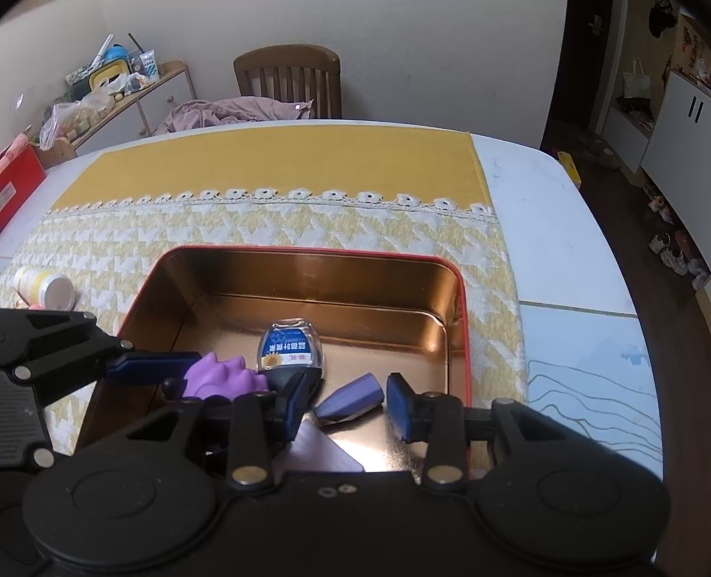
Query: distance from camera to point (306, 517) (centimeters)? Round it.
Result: I'd estimate 5 cm.
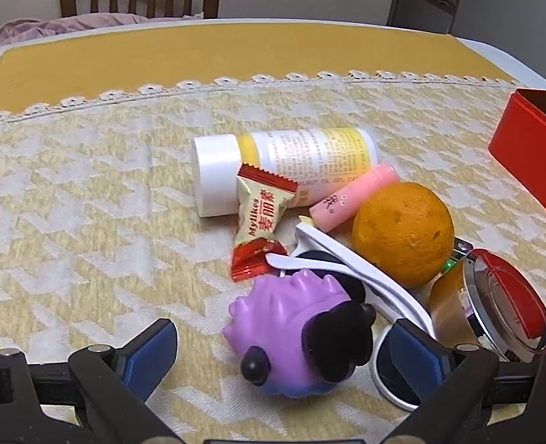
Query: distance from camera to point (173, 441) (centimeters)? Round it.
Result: I'd estimate 6 cm.
